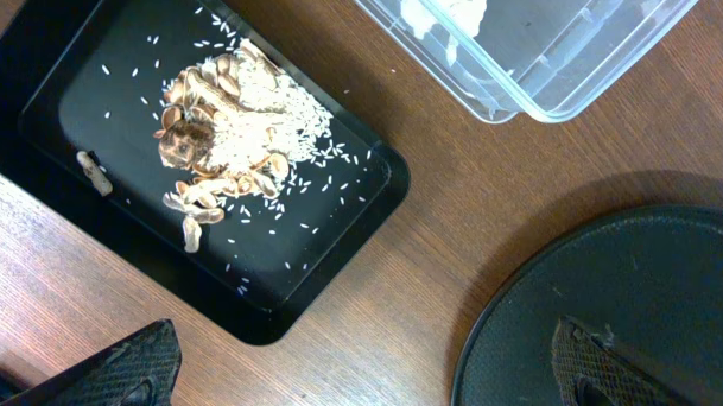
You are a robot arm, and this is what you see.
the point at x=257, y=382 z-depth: 35 centimetres.
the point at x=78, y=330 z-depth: 34 centimetres.
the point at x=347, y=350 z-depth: 35 centimetres.
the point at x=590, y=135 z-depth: 32 centimetres.
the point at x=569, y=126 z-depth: 32 centimetres.
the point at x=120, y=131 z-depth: 30 centimetres.
